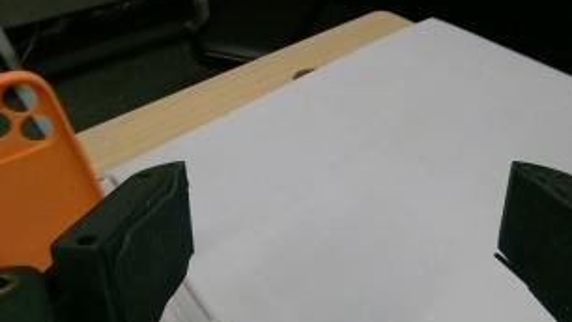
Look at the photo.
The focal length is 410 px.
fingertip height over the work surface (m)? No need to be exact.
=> approx. 0.19m
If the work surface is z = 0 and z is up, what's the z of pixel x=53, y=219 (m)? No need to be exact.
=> approx. 0.06m
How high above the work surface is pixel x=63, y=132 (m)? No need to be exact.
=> approx. 0.11m
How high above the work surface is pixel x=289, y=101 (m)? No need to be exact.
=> approx. 0.00m
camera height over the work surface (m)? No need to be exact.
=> approx. 0.27m
